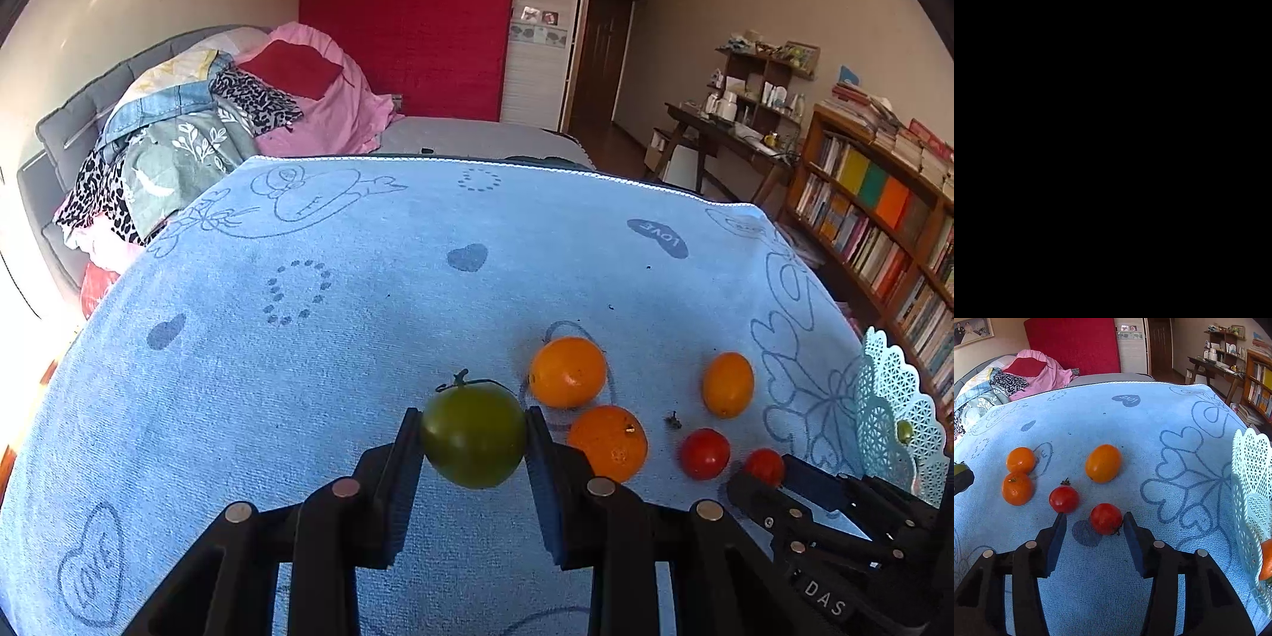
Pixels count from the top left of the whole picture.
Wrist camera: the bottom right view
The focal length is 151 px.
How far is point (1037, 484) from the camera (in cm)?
17.7
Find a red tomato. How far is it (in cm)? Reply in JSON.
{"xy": [1105, 518], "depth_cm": 11.7}
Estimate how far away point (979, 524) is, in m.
0.150
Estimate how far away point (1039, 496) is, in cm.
16.6
